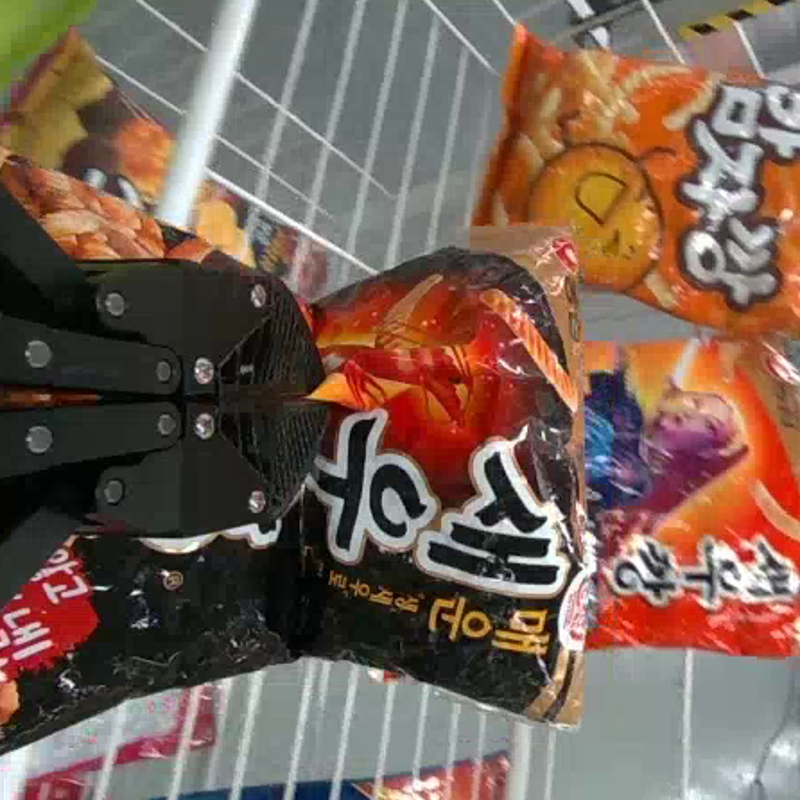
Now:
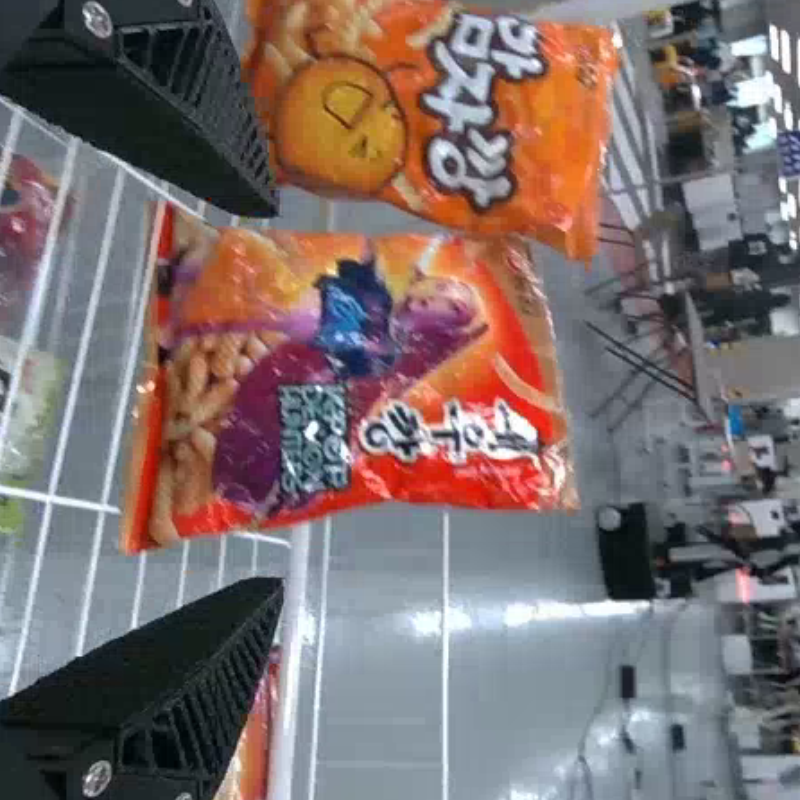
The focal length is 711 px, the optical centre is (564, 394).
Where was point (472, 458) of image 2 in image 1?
[727, 602]
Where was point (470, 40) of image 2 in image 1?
[734, 116]
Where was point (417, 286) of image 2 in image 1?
[671, 401]
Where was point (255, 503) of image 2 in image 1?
hidden
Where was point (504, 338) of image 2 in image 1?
[766, 461]
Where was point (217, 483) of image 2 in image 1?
hidden
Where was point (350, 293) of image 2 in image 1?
[601, 412]
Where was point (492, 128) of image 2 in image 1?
[756, 216]
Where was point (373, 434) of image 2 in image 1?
[623, 574]
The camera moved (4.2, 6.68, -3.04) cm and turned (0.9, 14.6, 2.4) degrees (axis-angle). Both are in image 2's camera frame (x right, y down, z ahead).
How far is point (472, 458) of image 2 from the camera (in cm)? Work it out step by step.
In image 1: (727, 602)
Lens distortion: small
Corrected for the turn = (727, 602) rotated by (-0.9, -14.6, -2.4) degrees = (552, 605)
Parallax in y = 605 - 458 = 147 px
Pixels from centre = 605 - 394 = 211 px
Depth = (focal length * move down - pixels from centre * move ahead) / parallax = (711 * 6.68 - 211 * (-3.04)) / 147 = (4749.48 - (-641.44)) / 147 = 5390.92 / 147 = 36.7 cm
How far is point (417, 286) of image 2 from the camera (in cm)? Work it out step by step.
In image 1: (671, 401)
Lens distortion: small
Corrected for the turn = (671, 401) rotated by (-0.9, -14.6, -2.4) degrees = (489, 411)
Parallax in y = 411 - 286 = 125 px
Pixels from centre = 411 - 394 = 17 px
Depth = (focal length * move down - pixels from centre * move ahead) / parallax = (711 * 6.68 - 17 * (-3.04)) / 125 = (4749.48 - (-51.68)) / 125 = 4801.16 / 125 = 38.4 cm
